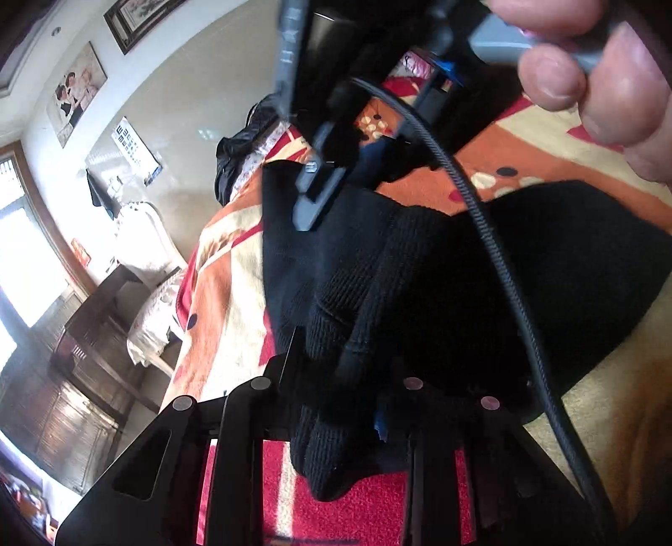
<question>Say the depth of the spot at pixel column 157, row 92. In millimeters, please.</question>
<answer>1003</answer>
<question>Work out how far the spot at pixel column 348, row 433 is from the camera's viewpoint. In millimeters, please.</question>
<answer>82</answer>
<question>i need the depth for the spot at pixel column 429, row 422
In millimeters, please.</question>
<answer>60</answer>
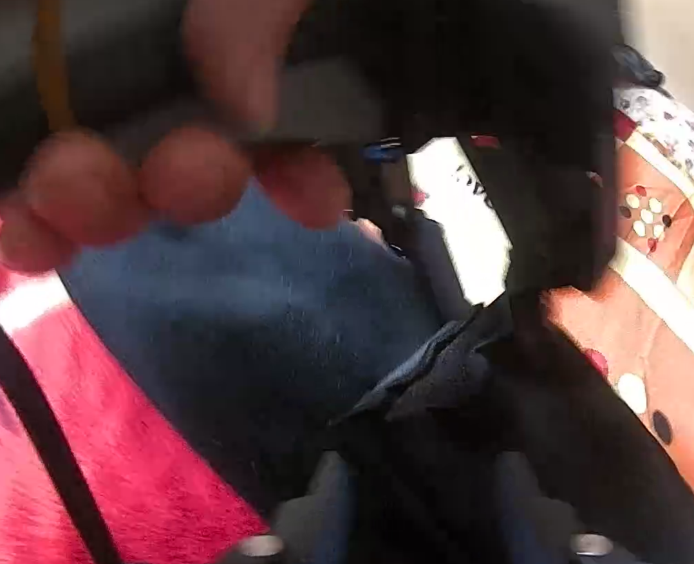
<question>Say the depth of the spot at pixel column 152, row 427. In millimeters, please.</question>
<answer>121</answer>
<question>Work out how far the spot at pixel column 309, row 426 is from the camera's viewpoint. In millimeters, please.</question>
<answer>128</answer>
<question>i need the depth for the spot at pixel column 523, row 538
In millimeters, please.</question>
<answer>67</answer>
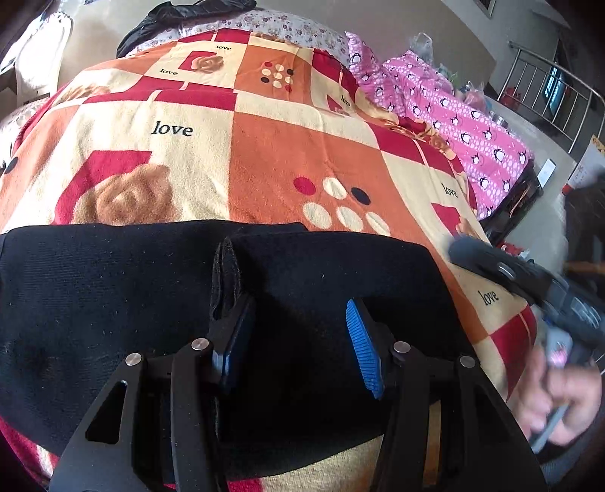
<question>Say the depth of the spot at pixel column 343, row 108. In millimeters, please.</question>
<answer>783</answer>
<question>Work out how far the spot at pixel column 166, row 284 is from the camera's viewpoint. In millimeters, please.</question>
<answer>109</answer>
<question>i need the depth for the spot at pixel column 382, row 247
In millimeters, please.</question>
<answer>155</answer>
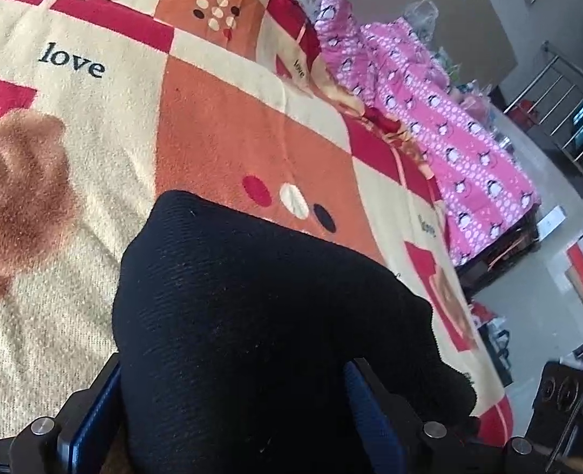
<question>Say the depth of the spot at pixel column 439, row 270. In millimeters, please.</question>
<answer>467</answer>
<question>Work out how far the spot at pixel column 434, row 303 is from the camera's viewpoint. In millimeters, please.</question>
<answer>384</answer>
<question>i need the depth for the spot at pixel column 148, row 31
In millimeters, please.</question>
<answer>248</answer>
